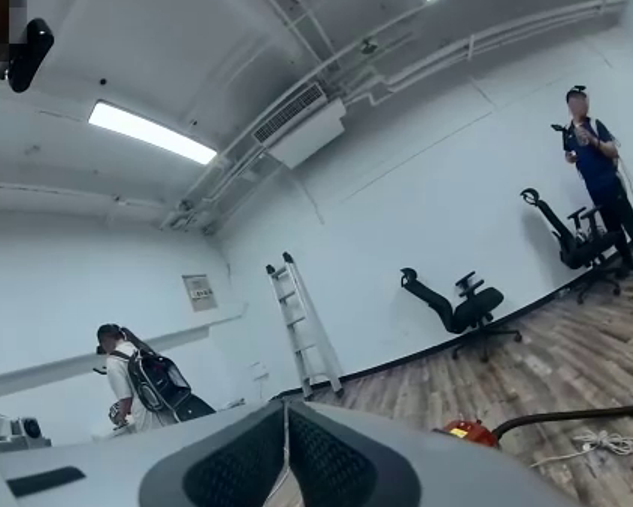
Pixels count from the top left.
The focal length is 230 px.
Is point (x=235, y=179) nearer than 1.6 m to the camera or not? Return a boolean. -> false
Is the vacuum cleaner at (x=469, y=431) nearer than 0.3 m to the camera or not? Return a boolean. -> false
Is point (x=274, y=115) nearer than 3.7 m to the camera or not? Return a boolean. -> true
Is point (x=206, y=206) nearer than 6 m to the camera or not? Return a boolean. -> true
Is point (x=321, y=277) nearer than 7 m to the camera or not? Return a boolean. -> true
